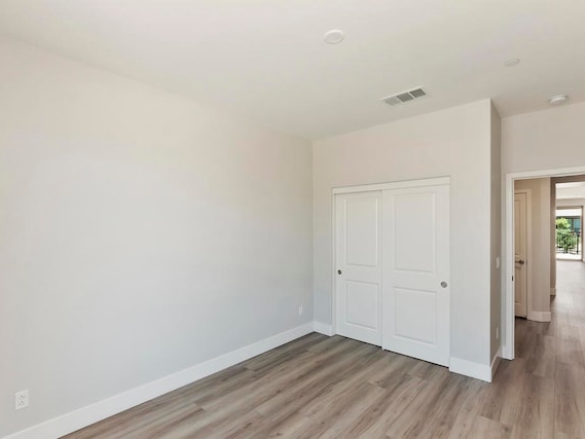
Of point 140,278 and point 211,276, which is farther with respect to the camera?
point 211,276

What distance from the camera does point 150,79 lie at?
9.10 feet

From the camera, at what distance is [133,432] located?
7.86 feet

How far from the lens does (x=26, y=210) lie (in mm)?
2199

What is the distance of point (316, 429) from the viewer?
248 centimetres

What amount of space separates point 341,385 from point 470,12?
3268 mm

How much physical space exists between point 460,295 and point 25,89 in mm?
4362

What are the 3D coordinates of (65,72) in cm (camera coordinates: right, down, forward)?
(-178, -115, 239)

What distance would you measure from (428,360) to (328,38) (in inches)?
141

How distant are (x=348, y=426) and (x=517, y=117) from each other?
387cm

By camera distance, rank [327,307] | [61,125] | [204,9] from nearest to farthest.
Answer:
[204,9] < [61,125] < [327,307]

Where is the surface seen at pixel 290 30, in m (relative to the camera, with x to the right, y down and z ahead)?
(-0.02, -1.27, 2.08)

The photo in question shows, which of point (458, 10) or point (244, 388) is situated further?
point (244, 388)

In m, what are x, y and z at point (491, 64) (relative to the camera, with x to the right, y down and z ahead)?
(1.63, -1.27, 2.57)

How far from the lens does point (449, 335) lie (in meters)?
3.53

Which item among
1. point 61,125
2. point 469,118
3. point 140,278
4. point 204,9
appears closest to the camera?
point 204,9

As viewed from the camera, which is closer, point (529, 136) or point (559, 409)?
point (559, 409)

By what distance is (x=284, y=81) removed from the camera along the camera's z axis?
9.33 feet

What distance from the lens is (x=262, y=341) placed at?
3.96 m

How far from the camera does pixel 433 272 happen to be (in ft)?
12.1

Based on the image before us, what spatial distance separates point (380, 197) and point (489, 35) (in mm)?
2249

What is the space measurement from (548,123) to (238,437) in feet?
14.7

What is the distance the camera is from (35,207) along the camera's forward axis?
7.35ft
